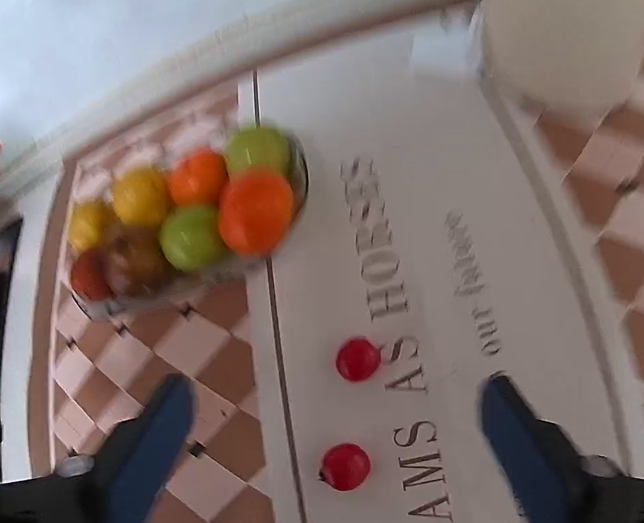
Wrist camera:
* **far object point (79, 72) vs point (538, 355):** Point (79, 72)
* **point (91, 155) range from camera:** 51 centimeters
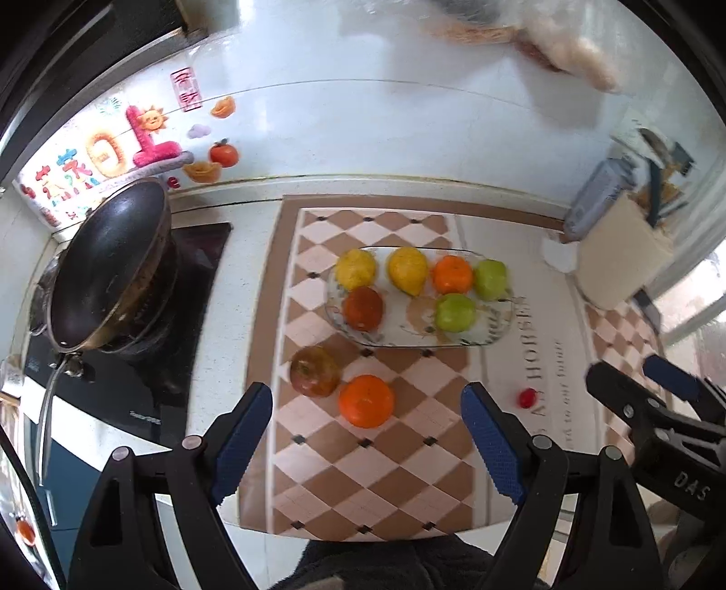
* **point (368, 311) range from camera:** 33 centimeters
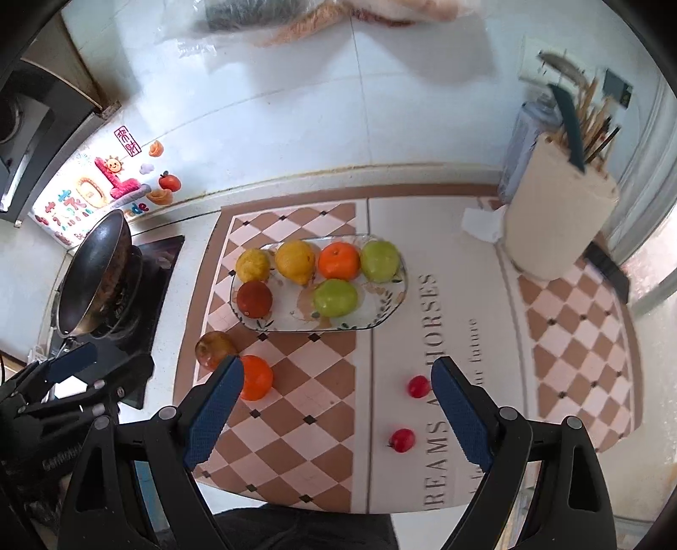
* **point (423, 202) range from camera:** 46 centimeters
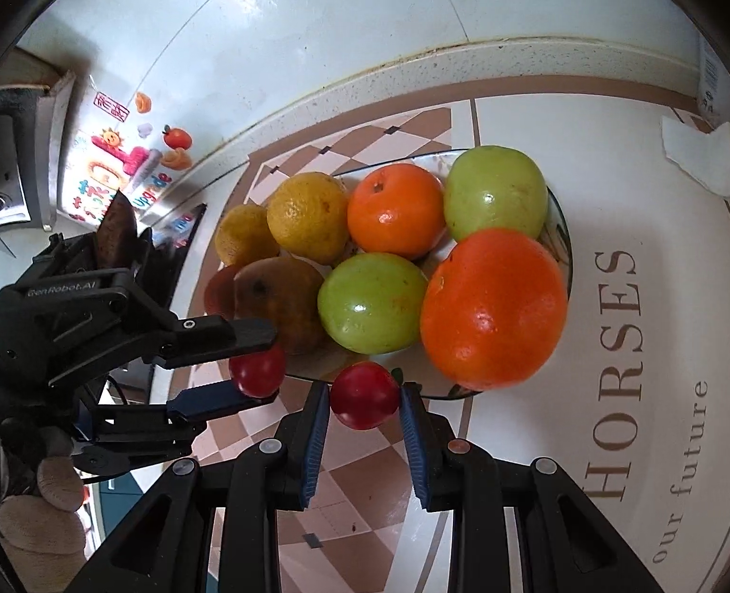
* **point (558, 144) range from camera:** 17 centimeters
